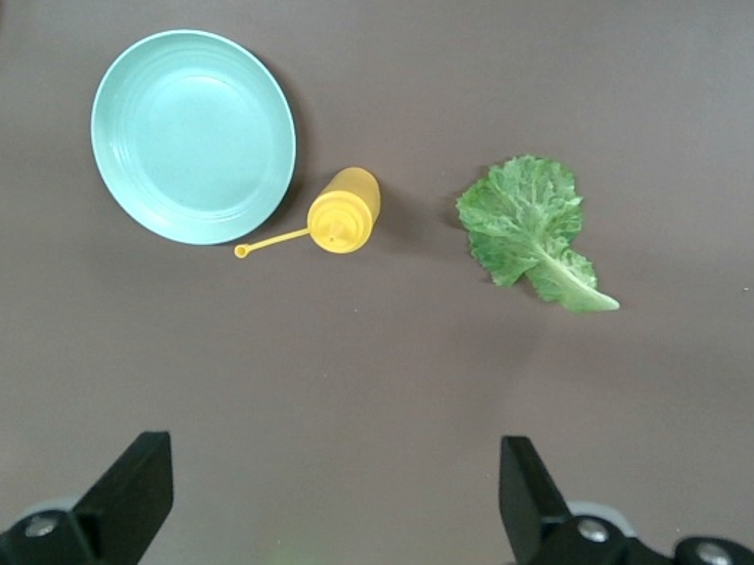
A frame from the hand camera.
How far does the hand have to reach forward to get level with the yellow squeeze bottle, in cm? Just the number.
24.8
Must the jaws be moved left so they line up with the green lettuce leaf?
nope
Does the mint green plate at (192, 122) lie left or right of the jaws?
left
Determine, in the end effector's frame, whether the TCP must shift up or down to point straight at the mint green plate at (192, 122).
up
